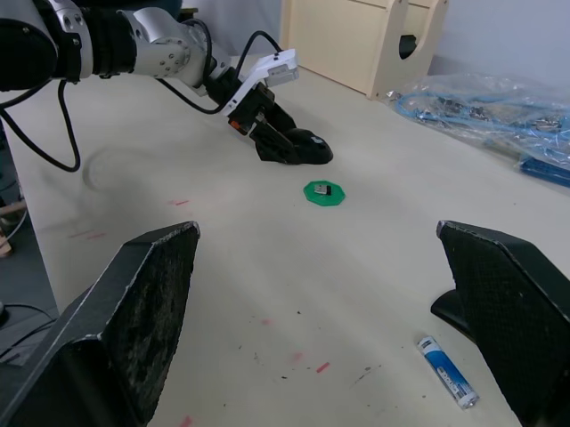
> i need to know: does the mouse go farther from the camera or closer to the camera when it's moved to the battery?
closer
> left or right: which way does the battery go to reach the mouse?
left
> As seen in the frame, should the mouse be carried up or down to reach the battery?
down
